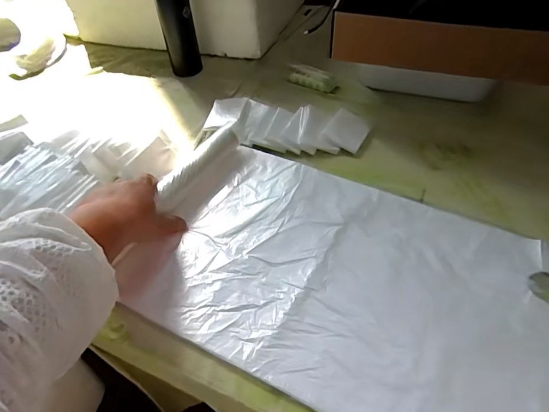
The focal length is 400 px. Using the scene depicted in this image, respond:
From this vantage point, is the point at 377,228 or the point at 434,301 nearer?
the point at 434,301

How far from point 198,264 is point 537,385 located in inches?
15.42

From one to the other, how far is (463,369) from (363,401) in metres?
0.111

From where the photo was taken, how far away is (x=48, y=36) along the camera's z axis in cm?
94.8

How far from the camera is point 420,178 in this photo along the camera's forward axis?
59.7cm

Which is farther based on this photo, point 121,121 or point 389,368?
point 121,121

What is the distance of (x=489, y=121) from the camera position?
657 millimetres

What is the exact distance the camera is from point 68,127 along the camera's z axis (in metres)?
0.681

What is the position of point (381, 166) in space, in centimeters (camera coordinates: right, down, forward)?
(16.8, -6.2, 61.9)

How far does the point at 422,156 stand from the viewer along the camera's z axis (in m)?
0.621

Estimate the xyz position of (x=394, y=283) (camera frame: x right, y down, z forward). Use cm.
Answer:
(14.5, 9.3, 47.7)

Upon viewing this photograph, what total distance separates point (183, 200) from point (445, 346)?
0.373m

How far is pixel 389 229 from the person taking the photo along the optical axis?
528mm

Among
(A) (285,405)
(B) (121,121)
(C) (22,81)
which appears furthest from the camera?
(C) (22,81)

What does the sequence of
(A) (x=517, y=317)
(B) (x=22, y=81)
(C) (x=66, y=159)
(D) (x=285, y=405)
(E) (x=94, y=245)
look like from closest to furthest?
(E) (x=94, y=245) → (D) (x=285, y=405) → (A) (x=517, y=317) → (C) (x=66, y=159) → (B) (x=22, y=81)

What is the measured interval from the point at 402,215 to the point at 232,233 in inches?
9.21

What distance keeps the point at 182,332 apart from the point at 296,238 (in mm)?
184

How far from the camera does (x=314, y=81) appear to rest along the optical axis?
757mm

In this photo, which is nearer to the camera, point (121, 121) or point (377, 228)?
point (377, 228)

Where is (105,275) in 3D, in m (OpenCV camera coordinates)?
(-0.156, 0.065, 0.365)

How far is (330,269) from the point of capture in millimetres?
493

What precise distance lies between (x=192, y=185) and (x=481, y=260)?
39.3cm

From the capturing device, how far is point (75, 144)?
62.3cm
